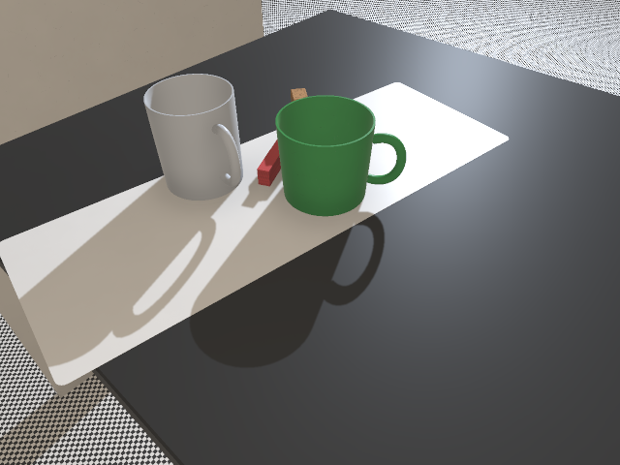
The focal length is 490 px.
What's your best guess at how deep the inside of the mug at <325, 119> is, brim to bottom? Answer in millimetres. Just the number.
80

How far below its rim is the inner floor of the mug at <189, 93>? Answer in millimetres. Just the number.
102

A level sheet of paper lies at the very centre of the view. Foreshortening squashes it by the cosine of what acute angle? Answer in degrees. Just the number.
47

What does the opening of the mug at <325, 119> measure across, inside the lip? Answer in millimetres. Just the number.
96

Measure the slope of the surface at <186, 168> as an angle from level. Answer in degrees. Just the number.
89

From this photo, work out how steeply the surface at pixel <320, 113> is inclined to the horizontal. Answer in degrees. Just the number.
87

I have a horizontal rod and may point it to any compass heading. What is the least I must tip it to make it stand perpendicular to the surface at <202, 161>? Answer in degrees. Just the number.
1

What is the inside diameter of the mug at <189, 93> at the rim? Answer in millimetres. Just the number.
87

